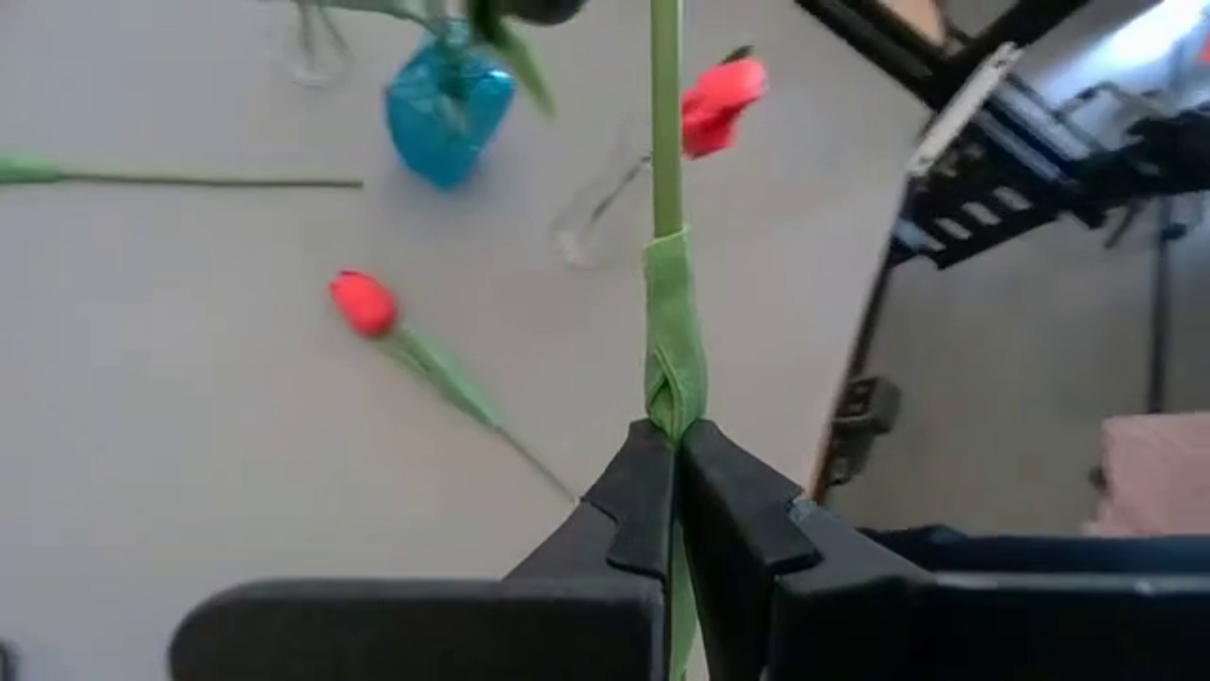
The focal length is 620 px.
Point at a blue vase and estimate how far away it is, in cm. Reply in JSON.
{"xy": [443, 131], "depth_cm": 40.5}
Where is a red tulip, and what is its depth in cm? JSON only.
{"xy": [363, 299], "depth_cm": 41.2}
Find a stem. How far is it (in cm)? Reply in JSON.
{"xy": [670, 135], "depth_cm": 10.2}
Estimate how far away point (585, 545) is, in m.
0.06
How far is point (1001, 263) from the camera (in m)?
1.76
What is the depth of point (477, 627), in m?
0.04
